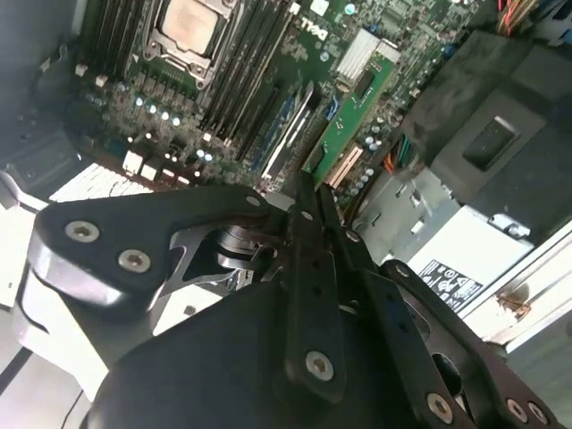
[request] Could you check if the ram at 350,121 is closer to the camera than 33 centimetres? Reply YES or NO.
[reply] YES
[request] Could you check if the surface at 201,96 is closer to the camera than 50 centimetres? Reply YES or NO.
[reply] YES
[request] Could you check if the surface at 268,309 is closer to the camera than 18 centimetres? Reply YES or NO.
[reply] YES
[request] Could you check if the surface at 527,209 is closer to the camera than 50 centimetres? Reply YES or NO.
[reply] YES
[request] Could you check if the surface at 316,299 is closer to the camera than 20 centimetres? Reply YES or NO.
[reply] YES
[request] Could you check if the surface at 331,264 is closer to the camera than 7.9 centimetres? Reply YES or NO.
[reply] NO
